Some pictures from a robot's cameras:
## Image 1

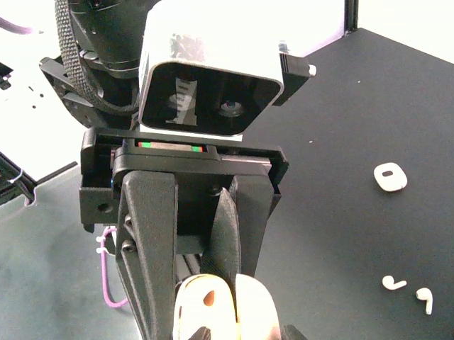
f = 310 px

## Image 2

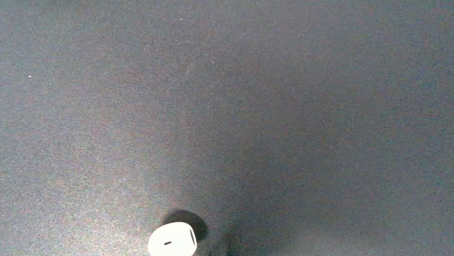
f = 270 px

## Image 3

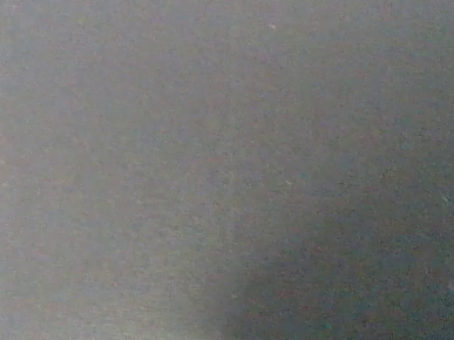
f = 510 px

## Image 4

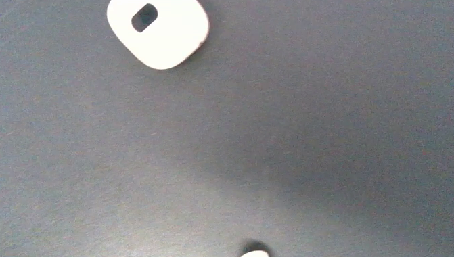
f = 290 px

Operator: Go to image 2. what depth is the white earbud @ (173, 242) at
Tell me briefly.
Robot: About 4.2 inches.
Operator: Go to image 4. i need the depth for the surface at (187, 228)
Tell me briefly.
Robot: 6.6 inches.
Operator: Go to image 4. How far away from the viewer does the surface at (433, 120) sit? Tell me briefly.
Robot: Depth: 6.6 inches.
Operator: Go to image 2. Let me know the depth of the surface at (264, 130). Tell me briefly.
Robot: 4.3 inches, roughly.
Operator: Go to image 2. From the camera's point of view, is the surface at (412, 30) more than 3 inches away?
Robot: yes
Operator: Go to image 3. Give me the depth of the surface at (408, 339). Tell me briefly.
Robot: It's 4.8 inches away.
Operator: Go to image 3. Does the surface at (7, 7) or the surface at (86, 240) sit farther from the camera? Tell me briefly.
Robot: The more distant is the surface at (7, 7).
